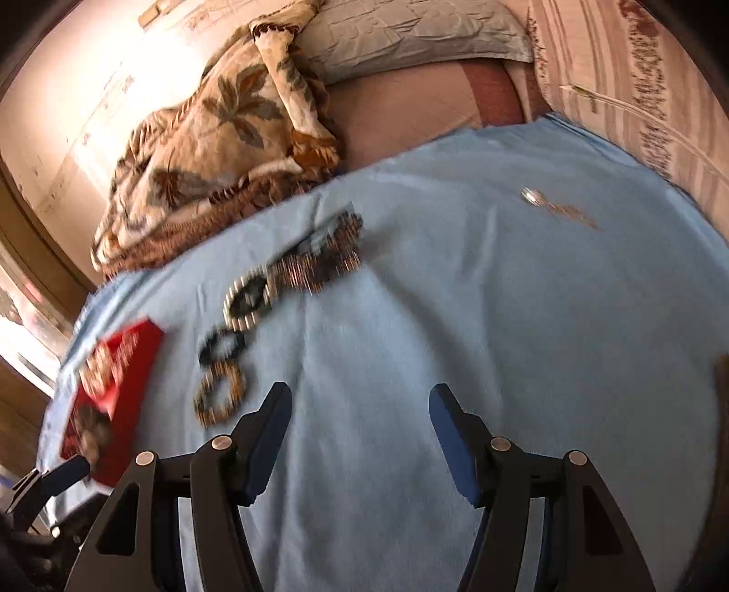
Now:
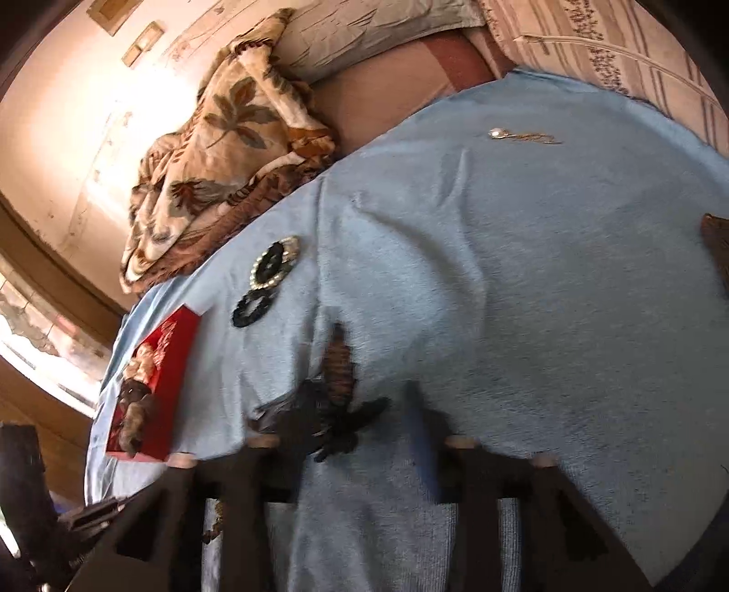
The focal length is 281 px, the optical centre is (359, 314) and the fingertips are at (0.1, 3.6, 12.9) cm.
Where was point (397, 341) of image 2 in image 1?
[390, 452]
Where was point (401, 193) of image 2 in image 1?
[413, 247]
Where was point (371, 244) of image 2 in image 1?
[369, 310]
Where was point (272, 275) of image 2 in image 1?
[248, 312]
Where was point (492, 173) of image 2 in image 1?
[522, 252]
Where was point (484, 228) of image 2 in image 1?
[508, 330]
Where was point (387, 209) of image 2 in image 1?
[393, 265]
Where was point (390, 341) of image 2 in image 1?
[382, 450]
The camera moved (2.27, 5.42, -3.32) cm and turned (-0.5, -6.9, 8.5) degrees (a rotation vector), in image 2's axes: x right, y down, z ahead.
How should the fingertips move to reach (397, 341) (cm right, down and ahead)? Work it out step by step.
Same point in image 1: (390, 452)
Lens distortion: too large to triangulate
Depth ≈ 17.2 cm
Right of the camera = (x - centre x) · depth / focal length = (397 - 359) · 17.2 / 281 = 2.3 cm
Down from the camera = (y - centre y) · depth / focal length = (341 - 314) · 17.2 / 281 = 1.7 cm
From the fingertips = (right, down, depth) - fingertips = (2.3, 1.7, 17.2) - (0.1, 3.6, 12.9) = (2.2, -1.9, 4.3) cm
Between the fingers? no
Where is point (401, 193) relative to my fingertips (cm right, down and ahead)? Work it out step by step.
Same point in image 1: (413, 247)
Lens distortion: too large to triangulate
Depth ≈ 26.3 cm
Right of the camera ≈ 4.2 cm
Down from the camera ≈ -12.3 cm
From the fingertips = (right, down, depth) - fingertips = (4.2, -12.3, 26.3) - (0.1, 3.6, 12.9) = (4.1, -15.9, 13.4) cm
Between the fingers? no
